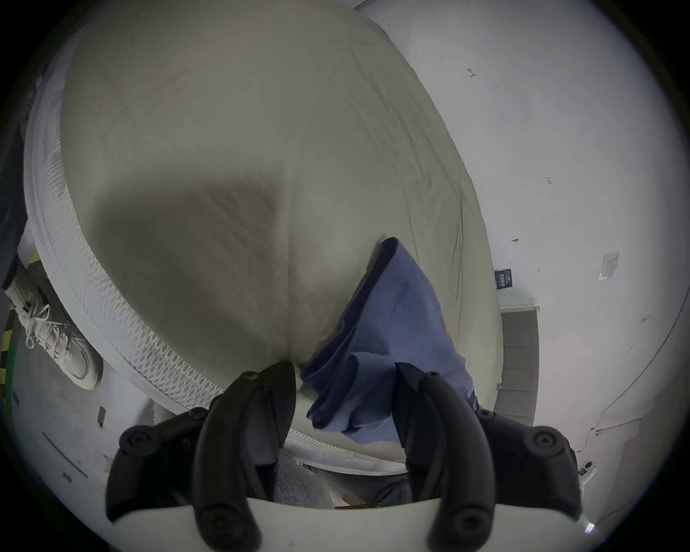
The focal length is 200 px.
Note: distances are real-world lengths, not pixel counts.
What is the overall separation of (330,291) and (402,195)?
0.15 m

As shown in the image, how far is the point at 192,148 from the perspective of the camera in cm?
7.3

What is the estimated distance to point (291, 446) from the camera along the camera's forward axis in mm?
122

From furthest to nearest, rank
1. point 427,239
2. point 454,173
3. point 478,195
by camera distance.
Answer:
1. point 478,195
2. point 454,173
3. point 427,239

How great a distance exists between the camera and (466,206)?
521 mm

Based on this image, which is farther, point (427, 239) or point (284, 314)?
point (427, 239)

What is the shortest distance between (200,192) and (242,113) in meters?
0.06

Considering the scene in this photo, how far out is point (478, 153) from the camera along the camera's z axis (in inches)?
30.45

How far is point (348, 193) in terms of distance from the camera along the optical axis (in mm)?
152

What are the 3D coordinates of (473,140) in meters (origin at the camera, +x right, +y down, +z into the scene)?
(0.641, -0.686, 0.742)

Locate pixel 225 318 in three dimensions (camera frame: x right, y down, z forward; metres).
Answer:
(-0.061, 0.021, 0.091)

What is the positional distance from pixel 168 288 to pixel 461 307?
421mm

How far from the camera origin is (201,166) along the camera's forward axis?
7.8 cm

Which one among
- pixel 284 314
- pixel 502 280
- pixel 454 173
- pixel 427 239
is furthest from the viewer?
pixel 502 280

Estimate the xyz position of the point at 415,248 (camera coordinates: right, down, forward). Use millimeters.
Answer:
(81, -32, 224)

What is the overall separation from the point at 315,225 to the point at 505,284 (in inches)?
62.47

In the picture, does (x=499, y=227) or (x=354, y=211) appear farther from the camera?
(x=499, y=227)

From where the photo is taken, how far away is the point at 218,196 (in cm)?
8.6

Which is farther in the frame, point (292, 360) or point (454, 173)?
point (454, 173)

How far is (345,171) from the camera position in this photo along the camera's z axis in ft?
0.50

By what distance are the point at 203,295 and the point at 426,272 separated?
0.23 metres

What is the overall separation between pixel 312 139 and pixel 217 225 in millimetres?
96

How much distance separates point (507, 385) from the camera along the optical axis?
0.84 metres
